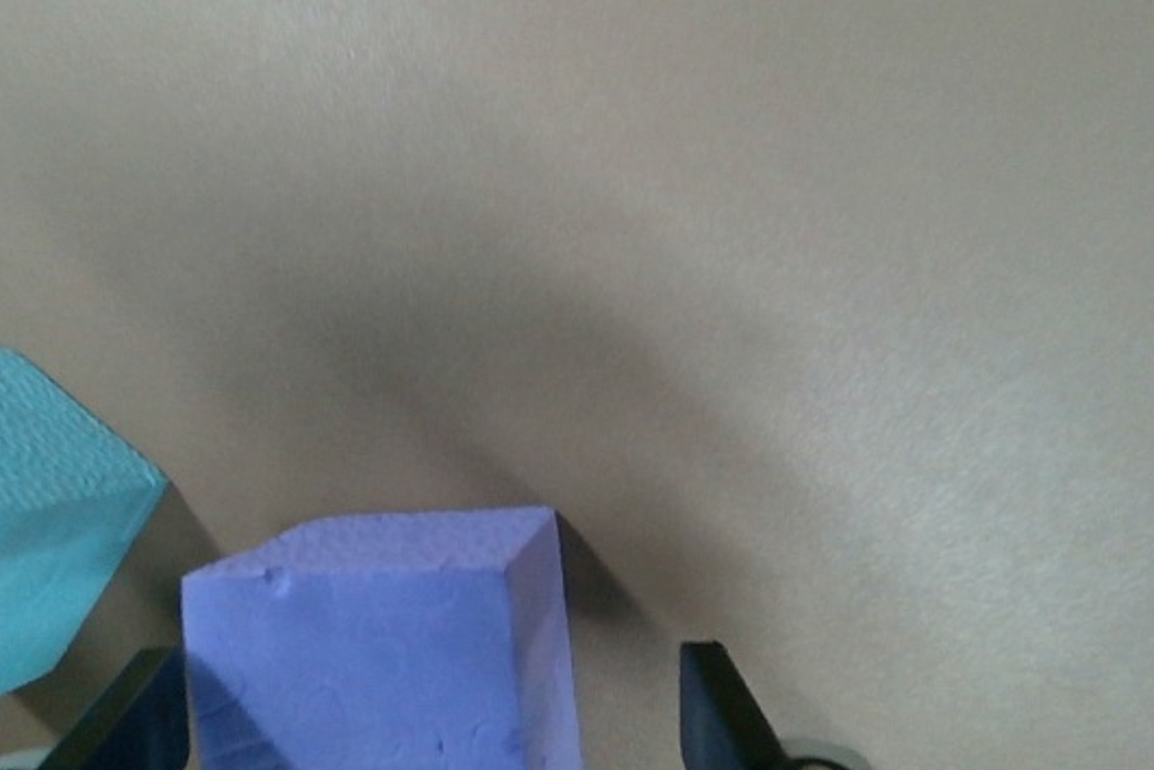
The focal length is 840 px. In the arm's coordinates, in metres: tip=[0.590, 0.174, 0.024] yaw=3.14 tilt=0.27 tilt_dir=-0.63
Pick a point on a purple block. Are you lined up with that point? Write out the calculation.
Purple block: at (377, 686)
Going straight down, the gripper lands at: (434, 657)
Gap right in the picture ≈ 0.000 m
Gap up in the picture ≈ 0.005 m, ignoring height (the point only appears below the landing spot because of the viewpoint)
Picture right, in the arm's axes = (cos(yaw), sin(yaw)) = (cos(3.14), sin(3.14)) = (-1.000, 0.002)
Picture up, in the arm's axes = (-sin(yaw), cos(yaw)) = (-0.002, -1.000)
Move = gap right * picture right + gap up * picture up = 0.000 * (-1.000, 0.002) + 0.005 * (-0.002, -1.000) = (0.000, -0.005) m
Target = tip + move = (0.590, 0.174) + (0.000, -0.005) = (0.590, 0.169) m
Length of the move = sqrt(0.000^2 + (-0.005)^2) = 0.005 m
Lined up (within 0.02 m)? 0.005 < 0.02, so yes
